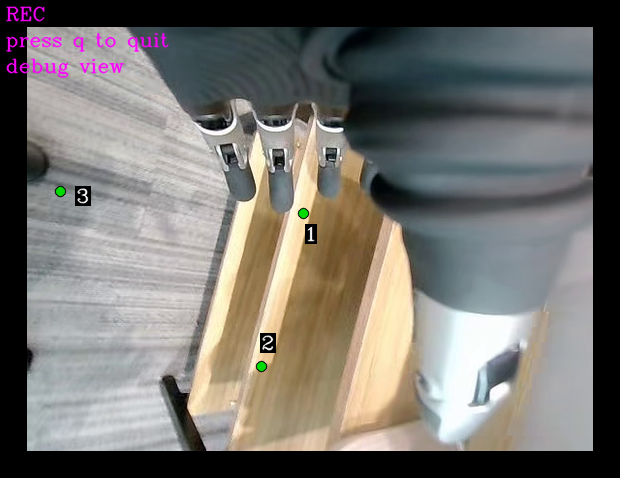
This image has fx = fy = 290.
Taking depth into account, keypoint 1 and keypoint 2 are 8.2 inches apart.
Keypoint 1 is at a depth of 14.9 inches.
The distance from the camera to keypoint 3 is 17.5 inches.
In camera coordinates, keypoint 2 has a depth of 15.0 inches.
